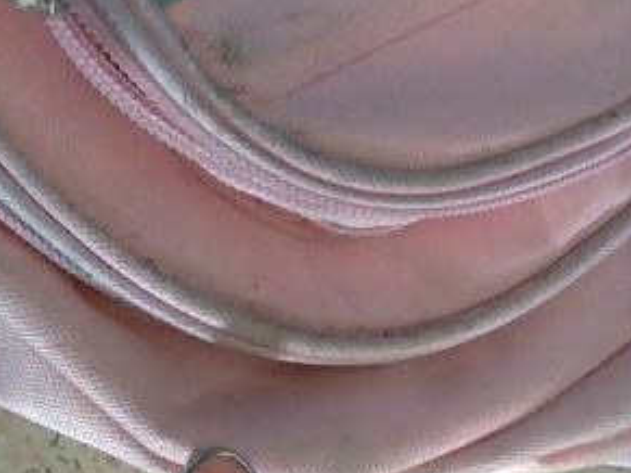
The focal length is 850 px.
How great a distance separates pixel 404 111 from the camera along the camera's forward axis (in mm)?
139

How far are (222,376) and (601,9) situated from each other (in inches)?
3.89

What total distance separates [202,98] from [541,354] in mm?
91

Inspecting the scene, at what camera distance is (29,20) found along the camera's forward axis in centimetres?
12.7

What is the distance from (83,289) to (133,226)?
1.3 centimetres

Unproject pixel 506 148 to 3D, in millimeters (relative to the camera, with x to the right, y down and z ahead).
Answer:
(34, -16, 148)

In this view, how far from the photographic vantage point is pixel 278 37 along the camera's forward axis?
12.9 cm

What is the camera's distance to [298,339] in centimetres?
14.3

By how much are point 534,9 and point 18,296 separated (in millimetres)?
101

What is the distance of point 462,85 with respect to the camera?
0.145 metres

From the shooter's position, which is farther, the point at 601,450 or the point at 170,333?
the point at 601,450

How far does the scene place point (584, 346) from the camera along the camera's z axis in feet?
0.577

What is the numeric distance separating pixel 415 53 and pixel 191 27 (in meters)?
0.039

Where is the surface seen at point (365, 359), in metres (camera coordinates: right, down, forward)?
(0.009, 0.022, 0.148)

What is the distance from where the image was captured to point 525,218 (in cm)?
16.2

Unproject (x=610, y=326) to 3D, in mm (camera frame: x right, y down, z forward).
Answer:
(65, 20, 180)

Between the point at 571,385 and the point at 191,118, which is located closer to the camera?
the point at 191,118

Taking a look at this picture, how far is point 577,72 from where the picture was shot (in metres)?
0.156

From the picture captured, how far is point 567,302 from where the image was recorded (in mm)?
175

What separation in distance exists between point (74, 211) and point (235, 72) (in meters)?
0.031

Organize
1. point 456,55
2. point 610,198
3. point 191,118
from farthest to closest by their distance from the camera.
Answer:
point 610,198, point 456,55, point 191,118

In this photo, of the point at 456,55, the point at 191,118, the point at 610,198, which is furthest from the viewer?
the point at 610,198
